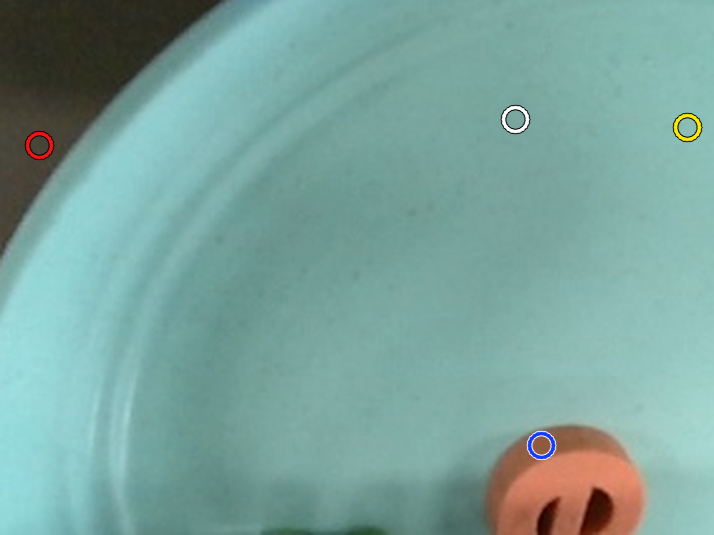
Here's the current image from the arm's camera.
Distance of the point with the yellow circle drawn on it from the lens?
about 0.140 metres
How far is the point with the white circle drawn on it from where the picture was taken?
about 0.137 metres
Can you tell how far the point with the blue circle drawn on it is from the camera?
about 0.158 metres
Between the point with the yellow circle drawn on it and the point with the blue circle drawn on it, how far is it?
about 0.055 metres
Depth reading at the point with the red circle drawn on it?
about 0.140 metres
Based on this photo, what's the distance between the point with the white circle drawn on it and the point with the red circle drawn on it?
about 0.066 metres
